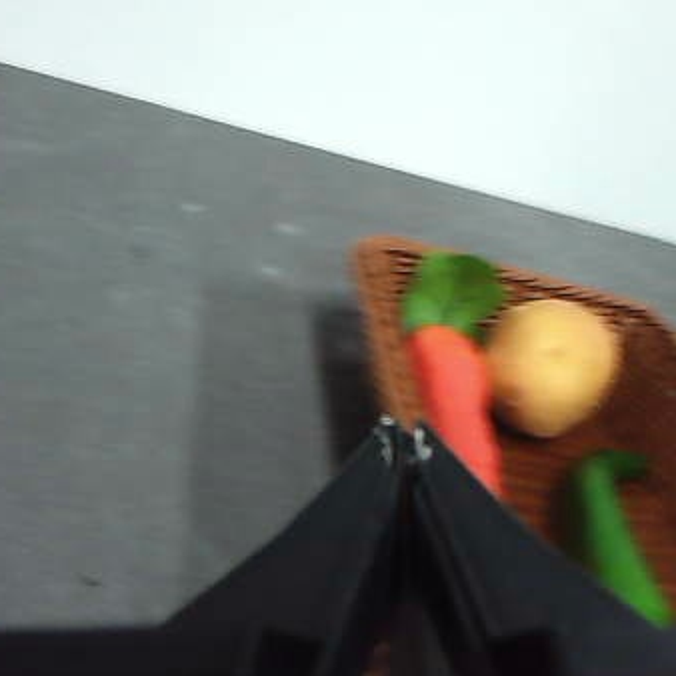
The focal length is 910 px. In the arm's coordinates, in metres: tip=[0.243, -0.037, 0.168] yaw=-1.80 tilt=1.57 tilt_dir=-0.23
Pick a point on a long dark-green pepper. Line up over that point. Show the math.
Long dark-green pepper: at (615, 539)
Going straight down, the gripper lands: below the image
Error right in the image: about 0.124 m
Error up in the image: about 0.182 m
Image right, in the arm's axes = (cos(yaw), sin(yaw)) = (cos(-1.80), sin(-1.80)) = (-0.227, -0.974)
Image up, in the arm's axes = (-sin(yaw), cos(yaw)) = (0.974, -0.227)
Move = error right * image right + error up * image up = 0.124 * (-0.227, -0.974) + 0.182 * (0.974, -0.227) = (0.149, -0.162) m
New position = tip + move = (0.243, -0.037) + (0.149, -0.162) = (0.392, -0.199) m
Length of the move = sqrt(0.149^2 + (-0.162)^2) = 0.220 m
Already lined up (within 0.02 m)? 0.220 >= 0.02, so no
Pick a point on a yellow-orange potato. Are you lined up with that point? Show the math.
Yellow-orange potato: at (551, 365)
Going straight down, the gripper lands: below the image
Error right in the image: about 0.102 m
Error up in the image: about 0.271 m
Image right, in the arm's axes = (cos(yaw), sin(yaw)) = (cos(-1.80), sin(-1.80)) = (-0.227, -0.974)
Image up, in the arm's axes = (-sin(yaw), cos(yaw)) = (0.974, -0.227)
Move = error right * image right + error up * image up = 0.102 * (-0.227, -0.974) + 0.271 * (0.974, -0.227) = (0.241, -0.161) m
New position = tip + move = (0.243, -0.037) + (0.241, -0.161) = (0.484, -0.198) m
Length of the move = sqrt(0.241^2 + (-0.161)^2) = 0.290 m
Lined up (within 0.02 m)? 0.290 >= 0.02, so no
